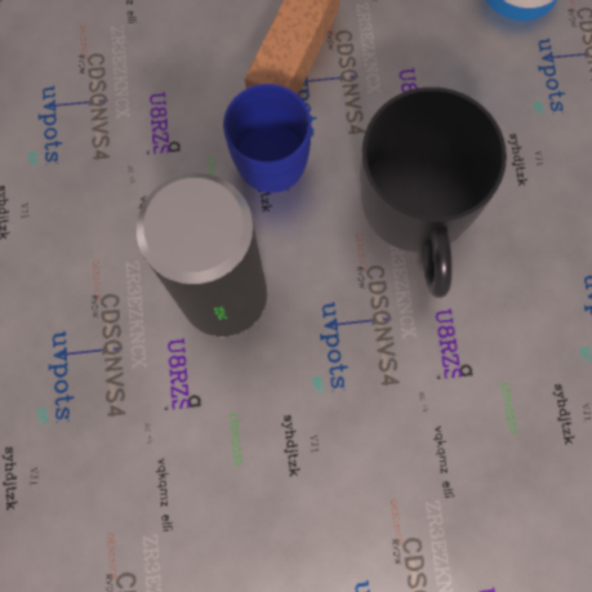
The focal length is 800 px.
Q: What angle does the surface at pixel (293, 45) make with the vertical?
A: 90 degrees
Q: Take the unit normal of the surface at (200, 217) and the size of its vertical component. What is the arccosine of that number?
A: 0 degrees
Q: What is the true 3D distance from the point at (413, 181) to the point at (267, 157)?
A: 9cm
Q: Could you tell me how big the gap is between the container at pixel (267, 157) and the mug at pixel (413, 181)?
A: 3cm
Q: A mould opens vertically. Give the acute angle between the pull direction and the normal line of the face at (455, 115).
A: 88 degrees
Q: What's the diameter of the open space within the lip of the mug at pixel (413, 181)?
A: 8cm
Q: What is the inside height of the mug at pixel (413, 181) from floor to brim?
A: 6cm
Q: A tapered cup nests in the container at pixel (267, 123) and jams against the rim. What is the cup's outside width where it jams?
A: 5cm
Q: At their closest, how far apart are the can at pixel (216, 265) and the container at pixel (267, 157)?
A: 4cm
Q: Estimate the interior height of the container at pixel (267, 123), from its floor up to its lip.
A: 5cm
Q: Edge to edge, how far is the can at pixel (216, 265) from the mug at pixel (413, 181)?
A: 7cm
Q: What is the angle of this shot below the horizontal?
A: 76 degrees
